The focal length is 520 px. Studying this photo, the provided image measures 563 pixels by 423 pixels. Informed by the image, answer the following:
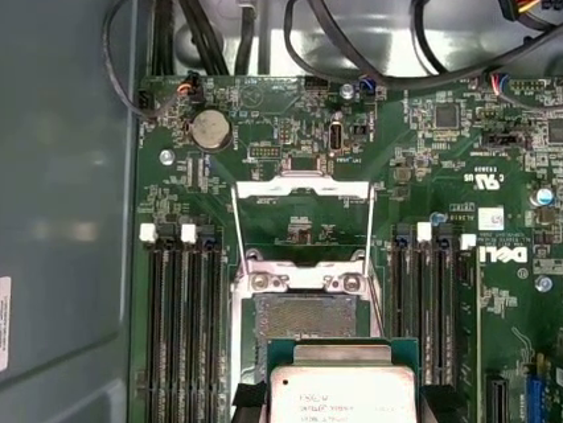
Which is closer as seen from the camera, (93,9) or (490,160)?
(93,9)

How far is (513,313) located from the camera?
0.258 metres

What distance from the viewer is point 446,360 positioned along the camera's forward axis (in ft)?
0.842

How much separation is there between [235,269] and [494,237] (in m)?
0.134

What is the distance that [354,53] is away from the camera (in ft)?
0.748

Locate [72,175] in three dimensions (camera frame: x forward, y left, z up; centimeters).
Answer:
(21.9, 8.6, 1.5)

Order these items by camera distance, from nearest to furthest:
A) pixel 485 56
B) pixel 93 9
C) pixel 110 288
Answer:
1. pixel 93 9
2. pixel 110 288
3. pixel 485 56

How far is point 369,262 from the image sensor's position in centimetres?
26.5

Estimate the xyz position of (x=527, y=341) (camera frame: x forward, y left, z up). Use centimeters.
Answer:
(25.7, -12.4, -6.6)

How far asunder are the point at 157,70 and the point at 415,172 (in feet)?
0.500

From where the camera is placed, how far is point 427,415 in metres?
0.134

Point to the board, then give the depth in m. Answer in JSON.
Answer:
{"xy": [471, 155], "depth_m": 0.265}

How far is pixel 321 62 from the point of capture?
28.8 cm

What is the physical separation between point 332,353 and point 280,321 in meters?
0.115

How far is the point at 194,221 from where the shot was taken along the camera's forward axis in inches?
10.86

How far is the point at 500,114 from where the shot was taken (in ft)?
0.868

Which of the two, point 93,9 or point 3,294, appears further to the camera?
point 93,9

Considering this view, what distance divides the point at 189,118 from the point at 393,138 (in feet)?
0.351
